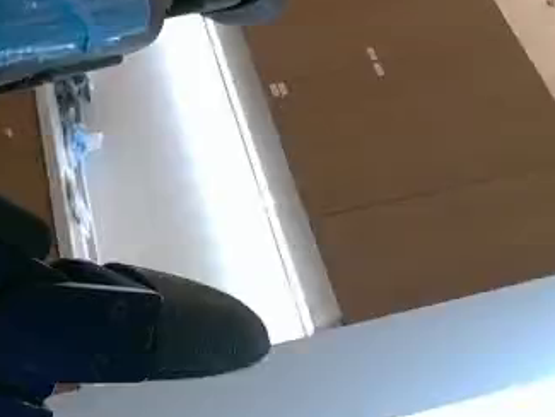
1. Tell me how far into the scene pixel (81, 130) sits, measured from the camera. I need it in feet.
7.5 ft
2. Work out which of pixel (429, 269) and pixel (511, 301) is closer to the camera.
pixel (511, 301)
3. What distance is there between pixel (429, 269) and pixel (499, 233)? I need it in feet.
0.7 ft
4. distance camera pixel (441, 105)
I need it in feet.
6.8 ft
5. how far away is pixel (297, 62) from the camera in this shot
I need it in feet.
7.0 ft
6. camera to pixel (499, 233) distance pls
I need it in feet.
6.2 ft
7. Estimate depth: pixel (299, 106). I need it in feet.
6.8 ft
